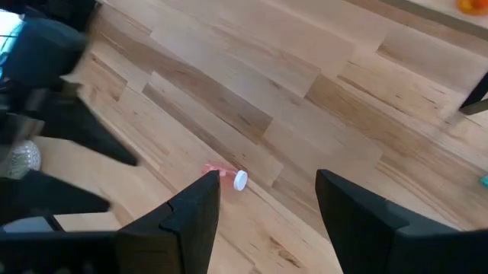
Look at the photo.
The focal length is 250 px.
hand lateral shift for the white cap: 0.022 m left
fingers to the white cap forward along the approach axis: 0.201 m
